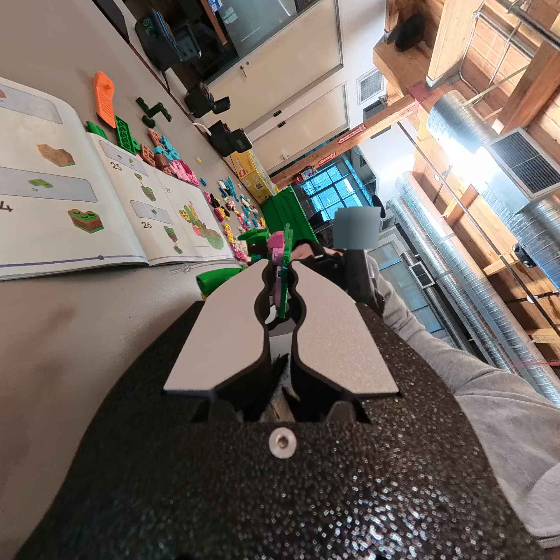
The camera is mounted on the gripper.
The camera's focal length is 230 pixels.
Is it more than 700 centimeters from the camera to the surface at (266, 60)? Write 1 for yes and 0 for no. 0
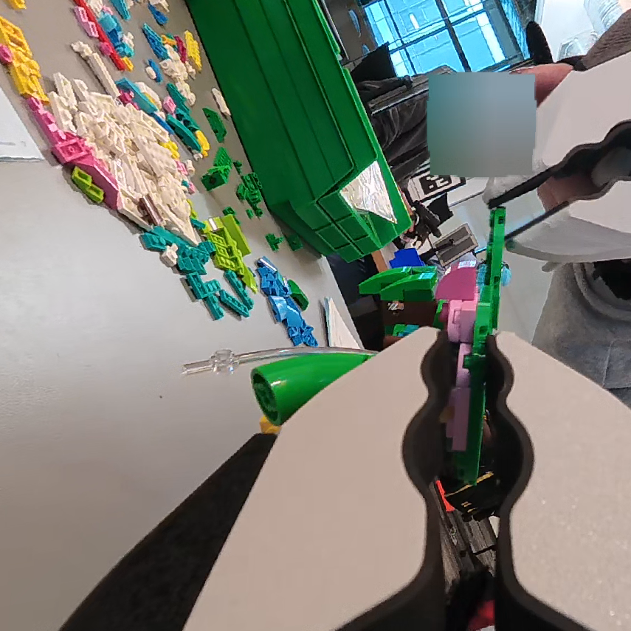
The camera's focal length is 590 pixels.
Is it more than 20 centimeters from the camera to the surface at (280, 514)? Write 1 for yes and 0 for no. 0
